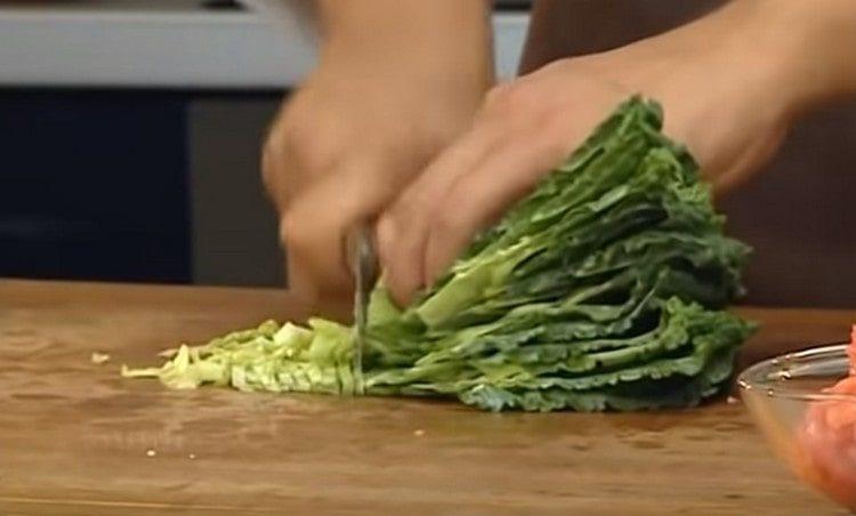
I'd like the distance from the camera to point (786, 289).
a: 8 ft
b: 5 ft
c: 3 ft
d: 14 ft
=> b
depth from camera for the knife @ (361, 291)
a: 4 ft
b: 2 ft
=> a
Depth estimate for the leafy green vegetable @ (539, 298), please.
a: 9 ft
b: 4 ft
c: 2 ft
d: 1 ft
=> b
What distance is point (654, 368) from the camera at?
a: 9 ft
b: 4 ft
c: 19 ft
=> b
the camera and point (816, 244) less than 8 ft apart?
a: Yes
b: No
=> a
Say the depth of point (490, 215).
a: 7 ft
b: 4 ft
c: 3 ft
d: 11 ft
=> b
